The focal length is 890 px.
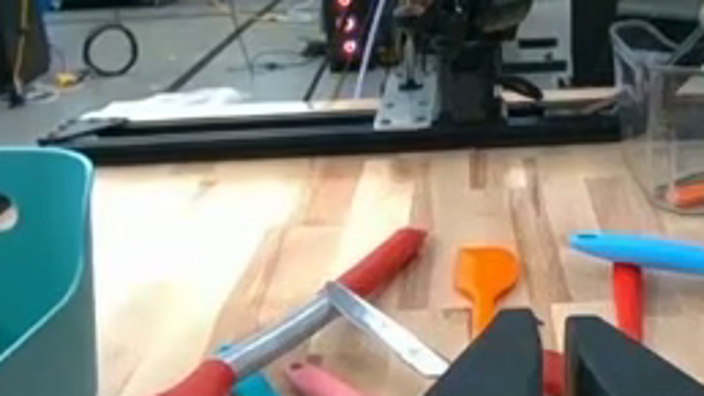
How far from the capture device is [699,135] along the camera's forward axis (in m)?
0.604

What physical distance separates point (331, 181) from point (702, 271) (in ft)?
1.030

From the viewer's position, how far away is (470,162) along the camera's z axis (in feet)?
2.401

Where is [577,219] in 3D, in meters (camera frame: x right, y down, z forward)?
(0.161, 0.015, 0.613)

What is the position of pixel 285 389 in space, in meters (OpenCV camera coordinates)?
(-0.032, 0.097, 0.460)

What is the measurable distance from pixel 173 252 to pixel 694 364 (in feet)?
1.173

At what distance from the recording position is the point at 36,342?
37.2cm

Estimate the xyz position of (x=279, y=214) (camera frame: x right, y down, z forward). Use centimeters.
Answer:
(-5.1, 1.2, 67.3)

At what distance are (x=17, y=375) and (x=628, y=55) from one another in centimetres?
47.2

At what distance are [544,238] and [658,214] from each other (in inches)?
3.68

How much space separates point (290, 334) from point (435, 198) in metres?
0.230

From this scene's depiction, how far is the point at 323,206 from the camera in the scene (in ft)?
2.217

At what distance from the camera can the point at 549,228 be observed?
608 millimetres

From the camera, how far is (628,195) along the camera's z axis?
644 millimetres

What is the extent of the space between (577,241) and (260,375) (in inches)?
8.28

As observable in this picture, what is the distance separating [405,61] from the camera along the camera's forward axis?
0.818 meters

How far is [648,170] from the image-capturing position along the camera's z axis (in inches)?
24.66

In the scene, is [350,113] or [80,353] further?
[350,113]

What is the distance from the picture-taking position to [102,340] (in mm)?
530
